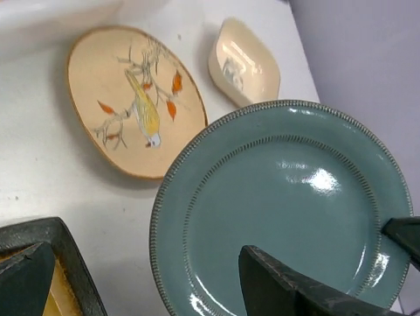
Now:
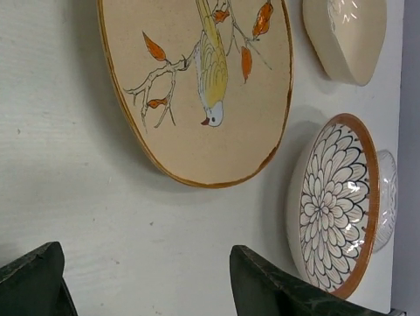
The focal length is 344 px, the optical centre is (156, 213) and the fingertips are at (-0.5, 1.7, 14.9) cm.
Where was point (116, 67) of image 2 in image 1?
[83, 119]
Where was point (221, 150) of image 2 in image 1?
[162, 160]
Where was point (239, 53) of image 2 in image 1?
[165, 105]
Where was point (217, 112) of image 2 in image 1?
[156, 139]
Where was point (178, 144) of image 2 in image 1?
[131, 158]
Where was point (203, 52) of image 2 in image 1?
[138, 106]
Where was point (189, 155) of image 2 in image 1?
[140, 164]
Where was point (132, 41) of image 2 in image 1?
[91, 106]
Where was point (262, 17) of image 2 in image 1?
[176, 82]
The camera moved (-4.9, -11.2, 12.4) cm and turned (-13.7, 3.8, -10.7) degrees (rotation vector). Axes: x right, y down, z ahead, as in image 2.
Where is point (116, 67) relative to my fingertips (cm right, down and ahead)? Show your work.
Same point in image 1: (83, 119)
Lens distortion: small
Corrected for the turn = (83, 119) rotated by (13.7, -3.8, 10.7) degrees = (79, 4)
Disparity in y = 4 - 67 = -63 px
Pixels from centre = 4 - 213 = -209 px
Depth = (focal length × move down - pixels from centre × move ahead) / disparity = (344 × (-11.2) - (-209) × 12.4) / (-63) = (-3852.8 - (-2591.6)) / (-63) = -1261.2 / (-63) = 20.0 cm
Right of the camera = (x - centre x) × depth / focal length = (116 - 156) × 20.0 / 344 = -2.3 cm
Down from the camera = (y - centre y) × depth / focal length = (67 - 213) × 20.0 / 344 = -8.5 cm
From the fingertips = (right, down, depth) - fingertips = (-2.3, -8.5, 20.0) - (-0.5, 1.7, 14.9) = (-1.8, -10.2, 5.1) cm
Between the fingers? no
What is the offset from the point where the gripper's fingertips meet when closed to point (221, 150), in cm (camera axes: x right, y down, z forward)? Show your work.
Same point in image 1: (162, 160)
Lens distortion: small
Corrected for the turn = (162, 160) rotated by (13.7, -3.8, 10.7) degrees = (157, 71)
Disparity in y = 71 - 150 = -79 px
Pixels from centre = 71 - 213 = -142 px
Depth = (focal length × move down - pixels from centre × move ahead) / disparity = (344 × (-11.2) - (-142) × 12.4) / (-79) = (-3852.8 - (-1760.8)) / (-79) = -2092 / (-79) = 26.5 cm
Right of the camera = (x - centre x) × depth / focal length = (221 - 156) × 26.5 / 344 = 5.0 cm
Down from the camera = (y - centre y) × depth / focal length = (150 - 213) × 26.5 / 344 = -4.9 cm
From the fingertips = (right, down, depth) - fingertips = (5.0, -4.9, 26.5) - (-0.5, 1.7, 14.9) = (5.5, -6.6, 11.6) cm
Between the fingers? no
